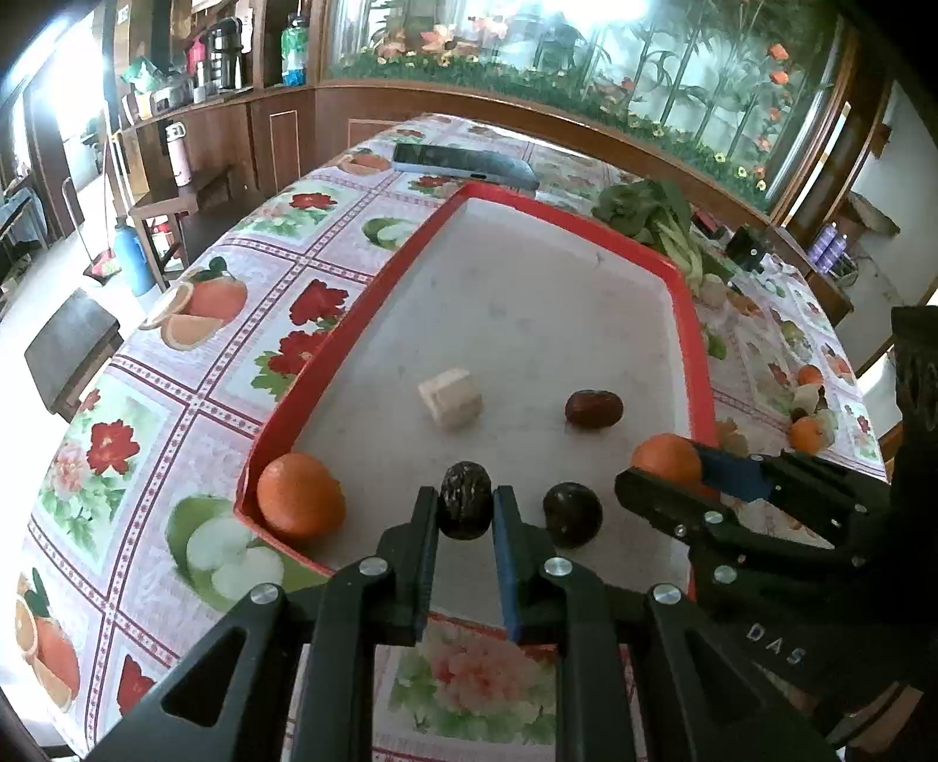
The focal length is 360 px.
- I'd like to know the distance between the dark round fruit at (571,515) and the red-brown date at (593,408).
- 0.060 metres
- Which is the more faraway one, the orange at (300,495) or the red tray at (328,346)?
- the red tray
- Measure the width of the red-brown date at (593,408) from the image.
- 0.021 metres
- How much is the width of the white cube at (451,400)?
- 0.024 metres
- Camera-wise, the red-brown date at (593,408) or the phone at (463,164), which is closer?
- the red-brown date
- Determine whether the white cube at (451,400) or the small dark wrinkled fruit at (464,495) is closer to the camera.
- the small dark wrinkled fruit
